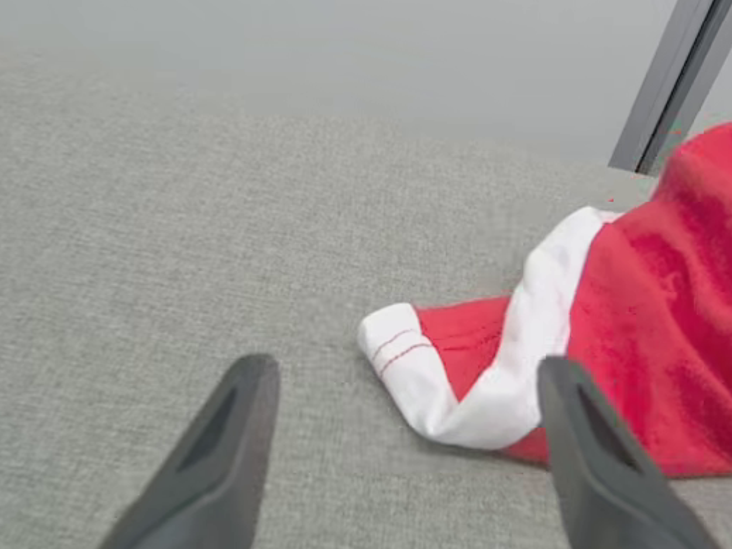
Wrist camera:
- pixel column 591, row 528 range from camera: 3 inches
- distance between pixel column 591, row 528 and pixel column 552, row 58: 25 inches
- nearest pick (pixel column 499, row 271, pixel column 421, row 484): Pixel column 421, row 484
